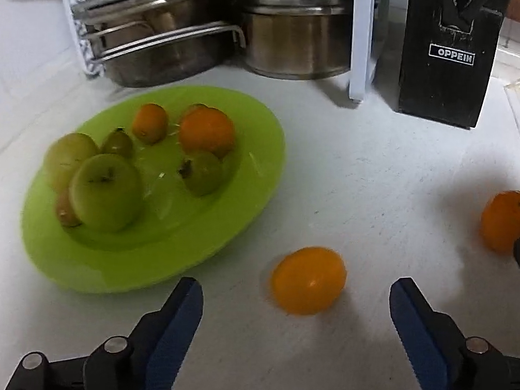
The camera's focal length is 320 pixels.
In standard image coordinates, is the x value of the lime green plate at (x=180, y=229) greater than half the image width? no
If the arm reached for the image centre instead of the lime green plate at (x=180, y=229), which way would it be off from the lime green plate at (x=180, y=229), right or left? right
